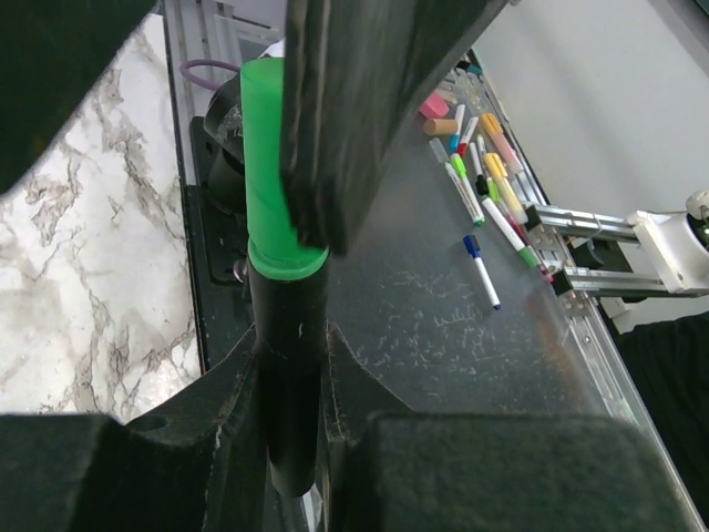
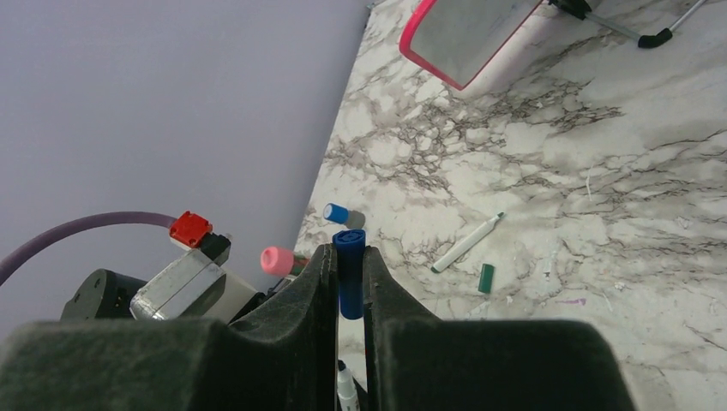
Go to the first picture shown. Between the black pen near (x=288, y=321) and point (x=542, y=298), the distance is 65 centimeters.
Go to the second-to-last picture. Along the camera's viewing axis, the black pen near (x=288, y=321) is 9 centimeters out.
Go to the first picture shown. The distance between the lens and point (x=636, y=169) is 218 centimeters.
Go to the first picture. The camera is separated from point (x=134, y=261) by 40 centimeters.
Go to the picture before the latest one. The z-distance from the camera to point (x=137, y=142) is 46 centimeters.
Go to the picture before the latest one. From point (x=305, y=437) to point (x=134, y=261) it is 34 centimeters.
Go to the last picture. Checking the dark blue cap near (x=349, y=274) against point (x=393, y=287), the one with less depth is point (x=393, y=287).
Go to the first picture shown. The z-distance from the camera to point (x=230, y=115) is 36 centimeters.
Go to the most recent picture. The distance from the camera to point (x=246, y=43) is 73 centimeters.
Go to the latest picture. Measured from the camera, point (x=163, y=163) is 66 centimeters away.
